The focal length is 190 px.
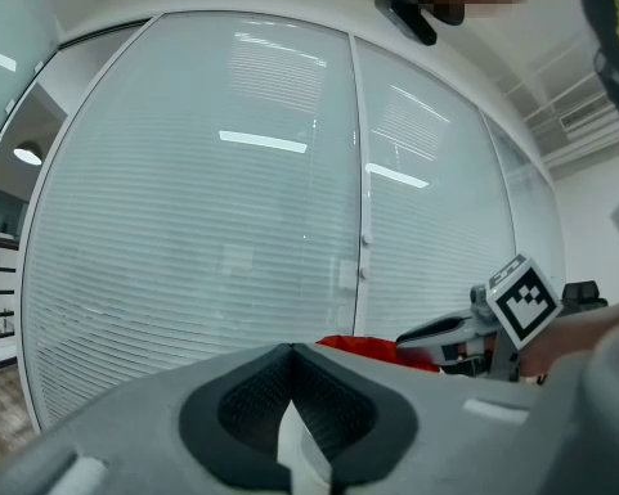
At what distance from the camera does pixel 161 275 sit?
39.2cm

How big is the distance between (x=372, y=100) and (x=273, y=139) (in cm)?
48.6

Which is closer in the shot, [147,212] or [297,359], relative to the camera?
[297,359]

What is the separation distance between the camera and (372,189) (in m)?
0.592

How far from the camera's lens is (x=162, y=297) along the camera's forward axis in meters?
0.385

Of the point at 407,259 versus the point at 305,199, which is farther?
the point at 407,259

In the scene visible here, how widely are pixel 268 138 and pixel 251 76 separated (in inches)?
11.82

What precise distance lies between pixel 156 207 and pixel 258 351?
0.509m

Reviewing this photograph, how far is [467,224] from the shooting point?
72.0 centimetres

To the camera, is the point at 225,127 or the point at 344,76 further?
the point at 344,76

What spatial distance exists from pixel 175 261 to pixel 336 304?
16.70 inches

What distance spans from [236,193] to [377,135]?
544 mm

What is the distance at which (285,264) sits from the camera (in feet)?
1.583

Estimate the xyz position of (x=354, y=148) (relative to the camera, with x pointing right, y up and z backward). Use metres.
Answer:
(0.152, 0.328, -0.601)

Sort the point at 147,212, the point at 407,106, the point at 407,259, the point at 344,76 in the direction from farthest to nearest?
the point at 407,106 → the point at 344,76 → the point at 407,259 → the point at 147,212

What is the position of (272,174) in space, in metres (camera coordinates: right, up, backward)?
(-0.101, 0.203, -0.509)

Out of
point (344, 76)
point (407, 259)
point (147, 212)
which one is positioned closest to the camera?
point (147, 212)

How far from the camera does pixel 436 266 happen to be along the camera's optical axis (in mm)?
626

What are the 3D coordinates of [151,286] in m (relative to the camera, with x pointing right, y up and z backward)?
(-0.383, -0.093, -0.380)

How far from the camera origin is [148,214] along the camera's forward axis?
40.1 centimetres

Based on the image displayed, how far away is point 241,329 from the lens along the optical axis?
16.85 inches

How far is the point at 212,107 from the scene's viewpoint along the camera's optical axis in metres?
0.490

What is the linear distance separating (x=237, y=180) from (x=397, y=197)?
1.646ft
